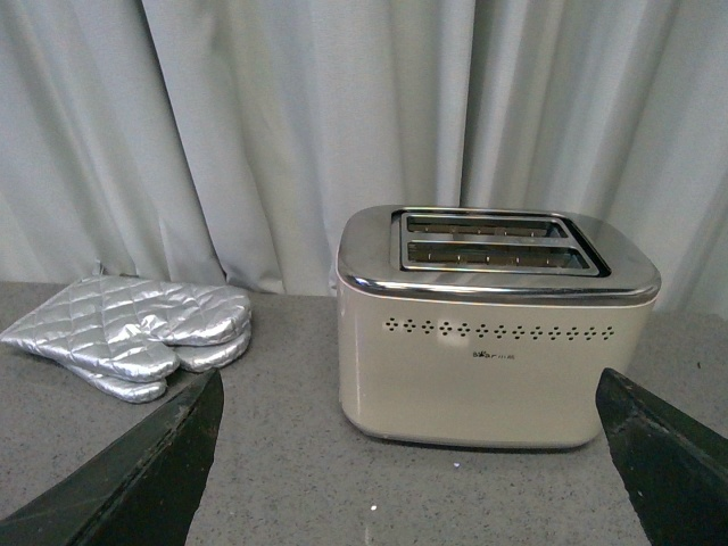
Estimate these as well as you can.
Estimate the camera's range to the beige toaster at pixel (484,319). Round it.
33 centimetres.
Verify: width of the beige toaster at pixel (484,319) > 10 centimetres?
Yes.
